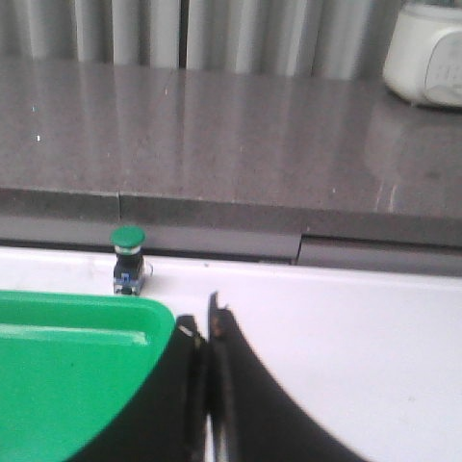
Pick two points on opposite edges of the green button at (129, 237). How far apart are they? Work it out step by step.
Actual size ≈ 3.6 cm
Edge pixels: (111, 237), (144, 237)
Size in the image = 144 - 111 = 33 px
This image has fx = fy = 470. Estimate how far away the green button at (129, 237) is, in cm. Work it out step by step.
Distance from the camera = focal length * actual size / size in the image = 470 * 3.6 / 33 = 51.3 cm
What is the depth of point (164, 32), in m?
1.001
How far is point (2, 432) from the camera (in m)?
0.392
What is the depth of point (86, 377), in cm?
44.2
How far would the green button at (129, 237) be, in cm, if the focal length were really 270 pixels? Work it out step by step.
Distance from the camera = focal length * actual size / size in the image = 270 * 3.6 / 33 = 29.5 cm
